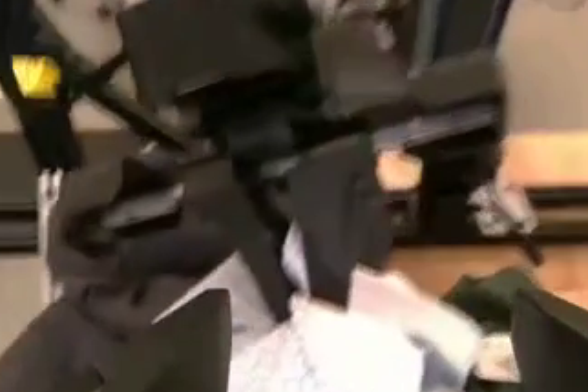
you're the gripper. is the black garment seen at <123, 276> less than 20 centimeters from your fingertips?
no

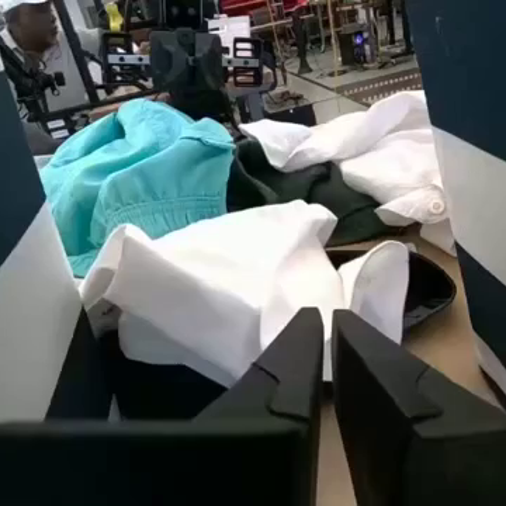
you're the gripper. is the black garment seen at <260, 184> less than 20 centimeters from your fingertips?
no

